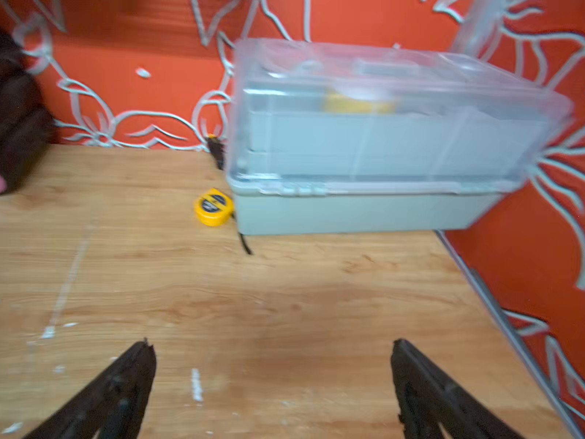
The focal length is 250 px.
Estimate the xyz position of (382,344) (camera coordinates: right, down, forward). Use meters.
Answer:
(0.107, 0.139, 0.308)

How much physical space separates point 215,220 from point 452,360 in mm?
356

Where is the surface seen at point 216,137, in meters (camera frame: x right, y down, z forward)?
(-0.175, -0.177, 0.545)

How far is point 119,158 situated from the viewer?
18.37 inches

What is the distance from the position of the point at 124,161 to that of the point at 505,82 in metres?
0.624

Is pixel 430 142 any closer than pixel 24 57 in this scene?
Yes

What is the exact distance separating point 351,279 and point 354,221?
3.48 inches

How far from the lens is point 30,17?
35.9cm

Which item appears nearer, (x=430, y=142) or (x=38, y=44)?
(x=430, y=142)

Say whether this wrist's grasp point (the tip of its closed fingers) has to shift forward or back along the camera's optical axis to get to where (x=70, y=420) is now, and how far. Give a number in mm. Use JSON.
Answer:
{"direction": "back", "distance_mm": 40}

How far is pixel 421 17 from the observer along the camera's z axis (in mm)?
468

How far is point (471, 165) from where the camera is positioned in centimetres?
36.0

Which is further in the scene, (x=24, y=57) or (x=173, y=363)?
(x=24, y=57)

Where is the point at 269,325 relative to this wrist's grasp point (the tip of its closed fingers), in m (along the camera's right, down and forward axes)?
(-0.021, 0.070, 0.201)

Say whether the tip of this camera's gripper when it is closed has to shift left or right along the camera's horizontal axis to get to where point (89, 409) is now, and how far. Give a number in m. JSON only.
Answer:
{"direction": "left", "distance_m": 0.045}

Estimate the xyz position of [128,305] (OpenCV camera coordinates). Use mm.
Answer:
(-199, 96, 281)

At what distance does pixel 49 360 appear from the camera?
9.03 inches

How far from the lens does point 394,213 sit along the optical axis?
40.2 cm

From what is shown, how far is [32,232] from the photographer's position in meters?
0.324

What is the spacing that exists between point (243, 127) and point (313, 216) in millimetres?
163

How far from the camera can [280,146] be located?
0.981ft

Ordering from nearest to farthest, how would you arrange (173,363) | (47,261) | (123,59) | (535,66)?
(173,363) → (47,261) → (535,66) → (123,59)

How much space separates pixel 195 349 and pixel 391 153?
1.058 feet

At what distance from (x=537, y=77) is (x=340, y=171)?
29.5 centimetres

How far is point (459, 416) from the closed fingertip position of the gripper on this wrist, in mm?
58

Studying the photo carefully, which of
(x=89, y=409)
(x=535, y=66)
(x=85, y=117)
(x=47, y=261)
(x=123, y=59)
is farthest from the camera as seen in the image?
(x=85, y=117)

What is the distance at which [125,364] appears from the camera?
0.076 meters
